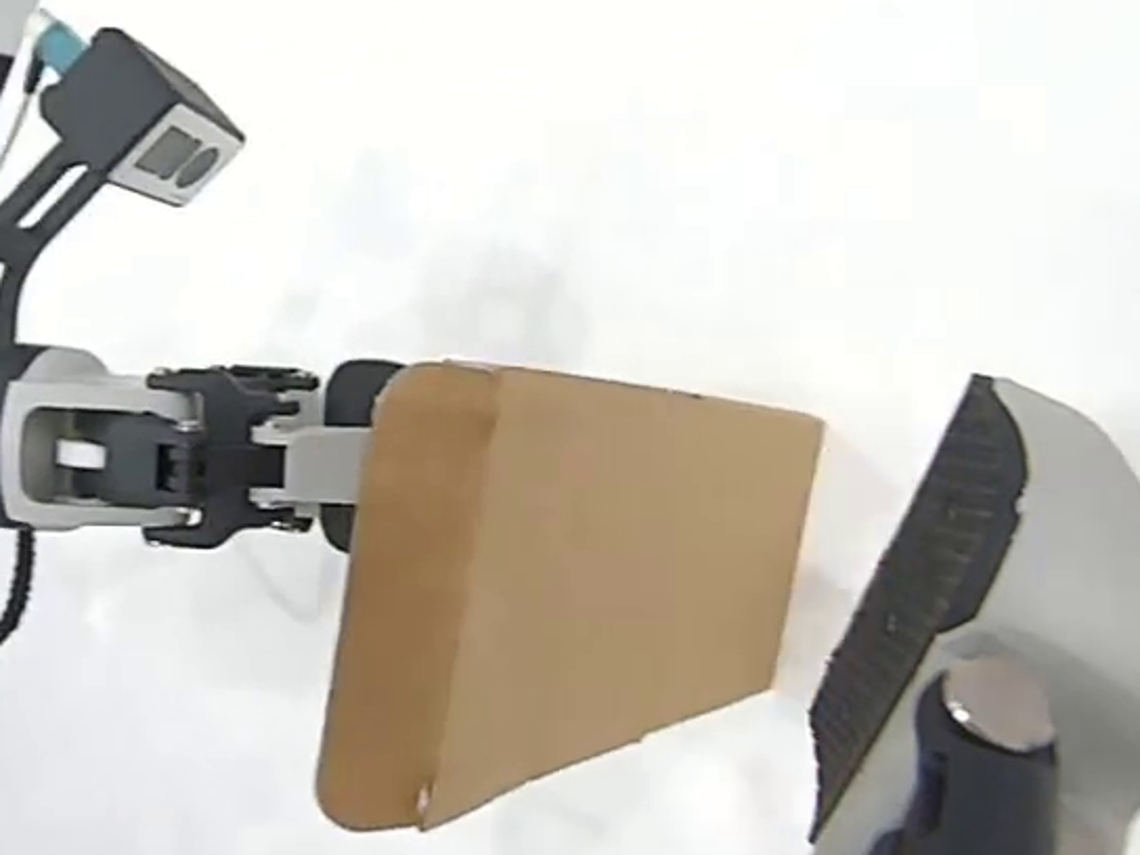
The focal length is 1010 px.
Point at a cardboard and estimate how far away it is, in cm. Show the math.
Position in the image: (568, 558)
Opposite edges: (543, 773), (603, 382)
Span in pixels = √((603 - 543)² + (773 - 382)²) = 396 px
Actual span ≈ 7.5 cm
Distance = focal length × actual span / span in pixels = 1010 × 7.5 / 396 = 19.1 cm
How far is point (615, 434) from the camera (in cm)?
19.4
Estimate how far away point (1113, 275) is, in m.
0.240
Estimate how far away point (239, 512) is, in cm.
27.6
